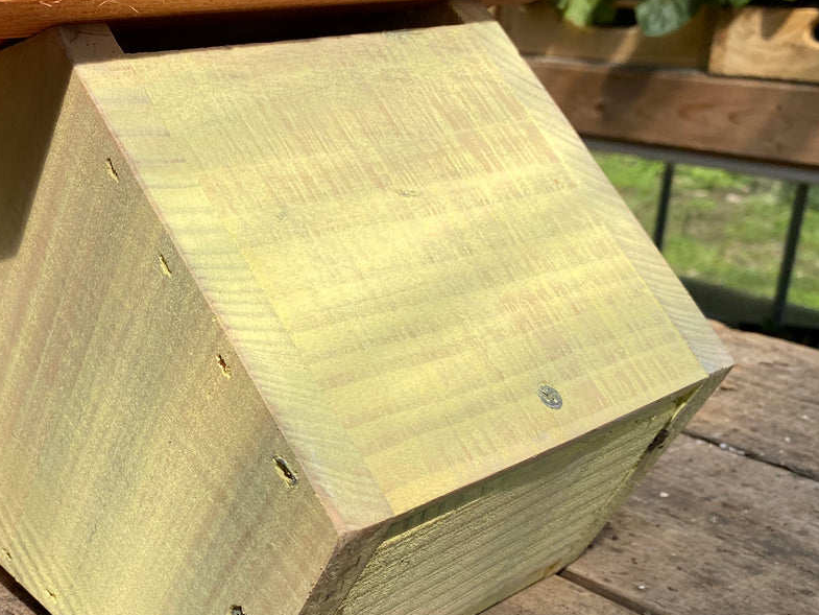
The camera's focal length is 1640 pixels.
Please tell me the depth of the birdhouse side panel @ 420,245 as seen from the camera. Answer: Around 46.2 cm.
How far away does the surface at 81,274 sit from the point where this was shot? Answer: It's roughly 44.8 cm from the lens.
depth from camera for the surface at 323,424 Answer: I'd estimate 40.9 cm.
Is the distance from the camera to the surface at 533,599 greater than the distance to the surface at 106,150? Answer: yes
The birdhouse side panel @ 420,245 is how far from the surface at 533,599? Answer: Around 14.4 cm.
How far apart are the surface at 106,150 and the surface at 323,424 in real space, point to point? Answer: It's about 9.2 cm.
